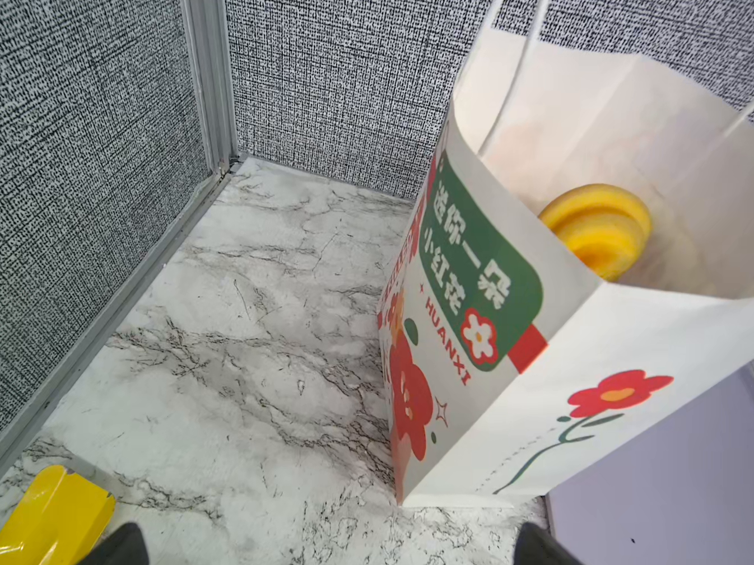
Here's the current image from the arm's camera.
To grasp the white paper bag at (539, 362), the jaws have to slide right.
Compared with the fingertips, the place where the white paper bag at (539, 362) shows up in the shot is higher.
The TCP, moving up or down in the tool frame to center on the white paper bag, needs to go 0.01 m up.
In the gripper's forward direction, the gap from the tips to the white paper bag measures 0.07 m.
